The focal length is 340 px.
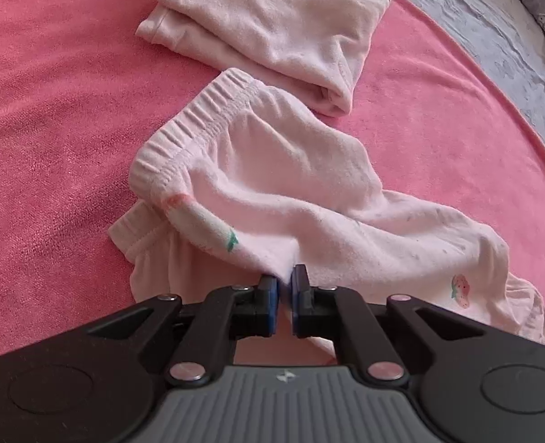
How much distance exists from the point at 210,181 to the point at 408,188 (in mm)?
179

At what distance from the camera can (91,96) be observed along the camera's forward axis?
0.604ft

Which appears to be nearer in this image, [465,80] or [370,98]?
[370,98]

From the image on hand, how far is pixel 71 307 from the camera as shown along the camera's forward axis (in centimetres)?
16.4

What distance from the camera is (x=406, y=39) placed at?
0.306 metres

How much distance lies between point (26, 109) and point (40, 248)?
8.9 centimetres

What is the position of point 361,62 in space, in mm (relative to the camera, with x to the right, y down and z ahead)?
(74, -133, 254)

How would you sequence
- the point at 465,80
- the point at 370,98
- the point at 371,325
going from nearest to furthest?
the point at 371,325
the point at 370,98
the point at 465,80

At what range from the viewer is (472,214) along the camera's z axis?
0.294 meters

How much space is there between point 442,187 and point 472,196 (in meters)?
0.049

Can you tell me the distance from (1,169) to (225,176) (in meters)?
0.146

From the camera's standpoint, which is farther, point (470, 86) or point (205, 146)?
point (470, 86)

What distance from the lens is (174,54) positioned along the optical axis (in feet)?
0.686

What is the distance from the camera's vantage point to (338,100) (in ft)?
0.754

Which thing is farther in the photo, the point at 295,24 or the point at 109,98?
the point at 295,24

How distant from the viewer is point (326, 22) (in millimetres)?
233

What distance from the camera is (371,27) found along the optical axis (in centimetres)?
24.5

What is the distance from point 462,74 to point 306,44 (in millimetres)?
237

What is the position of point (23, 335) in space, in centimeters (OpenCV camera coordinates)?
(-14.6, 7.0, 15.0)

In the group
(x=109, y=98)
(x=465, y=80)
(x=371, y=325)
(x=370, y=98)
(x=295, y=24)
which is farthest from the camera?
(x=465, y=80)

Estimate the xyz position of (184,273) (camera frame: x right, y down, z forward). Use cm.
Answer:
(-4.6, 2.8, 17.3)

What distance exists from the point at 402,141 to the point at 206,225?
0.205 metres

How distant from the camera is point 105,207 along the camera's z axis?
0.181 meters
